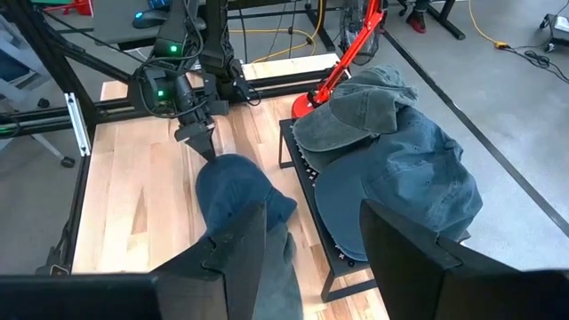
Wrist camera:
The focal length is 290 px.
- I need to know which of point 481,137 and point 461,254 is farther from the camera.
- Point 481,137
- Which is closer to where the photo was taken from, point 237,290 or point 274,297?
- Point 237,290
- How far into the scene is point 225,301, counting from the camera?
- 2.3 inches
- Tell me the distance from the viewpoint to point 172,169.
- 27.3 inches
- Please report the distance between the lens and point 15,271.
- 51.2 inches
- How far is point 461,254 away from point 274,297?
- 18.3 inches
